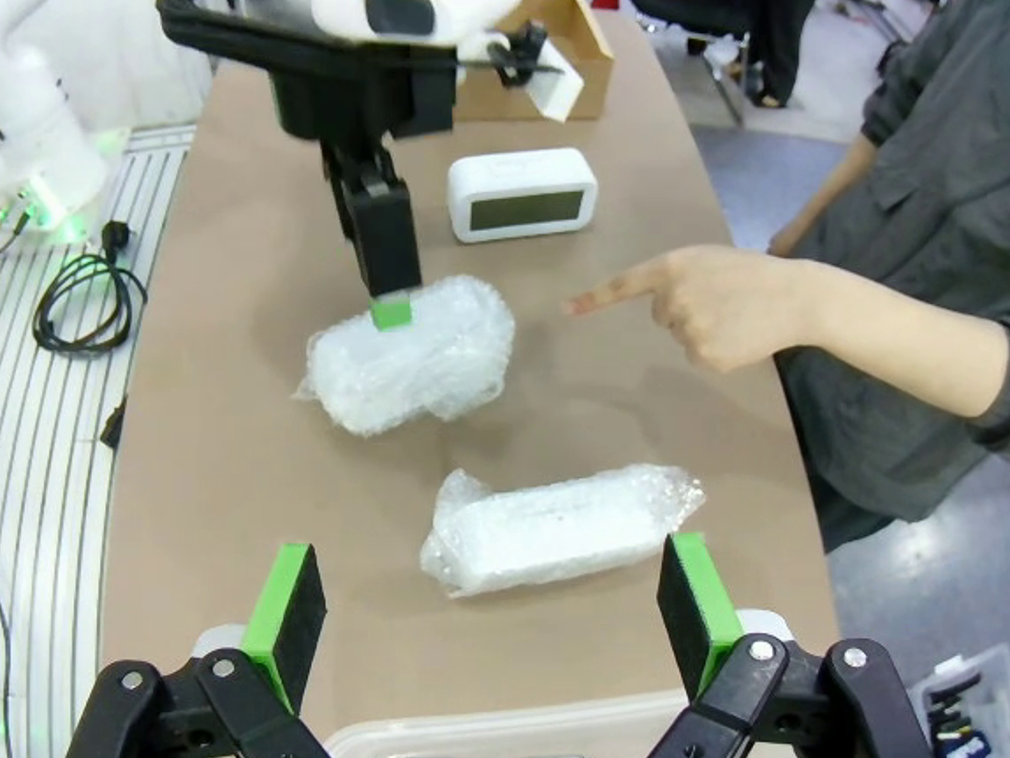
[request] Give your best guess for how wide the bare unwrapped clock is.
a) 147 mm
b) 469 mm
c) 263 mm
d) 82 mm
[reply] d) 82 mm
[request] real length of the bare unwrapped clock?
a) 141 mm
b) 1006 mm
c) 523 mm
d) 271 mm
[reply] a) 141 mm
